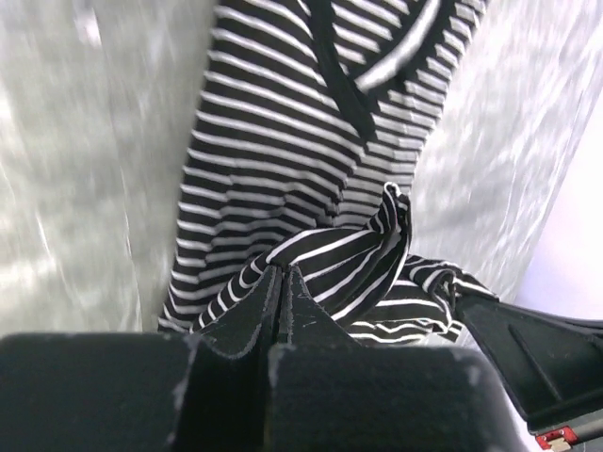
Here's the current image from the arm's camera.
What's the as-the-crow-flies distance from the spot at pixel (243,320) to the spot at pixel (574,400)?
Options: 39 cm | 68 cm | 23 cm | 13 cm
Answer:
23 cm
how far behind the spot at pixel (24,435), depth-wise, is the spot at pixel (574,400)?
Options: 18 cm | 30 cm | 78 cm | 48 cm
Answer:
18 cm
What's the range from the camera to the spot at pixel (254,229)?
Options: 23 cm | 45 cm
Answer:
23 cm
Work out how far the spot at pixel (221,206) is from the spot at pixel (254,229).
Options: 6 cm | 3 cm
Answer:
3 cm
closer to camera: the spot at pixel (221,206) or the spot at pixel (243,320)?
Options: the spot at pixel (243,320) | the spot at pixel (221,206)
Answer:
the spot at pixel (243,320)
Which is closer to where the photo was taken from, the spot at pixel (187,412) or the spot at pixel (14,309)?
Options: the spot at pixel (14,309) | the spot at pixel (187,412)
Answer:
the spot at pixel (187,412)
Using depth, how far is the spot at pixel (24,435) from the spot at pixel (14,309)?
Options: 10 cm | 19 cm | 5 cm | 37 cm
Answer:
19 cm
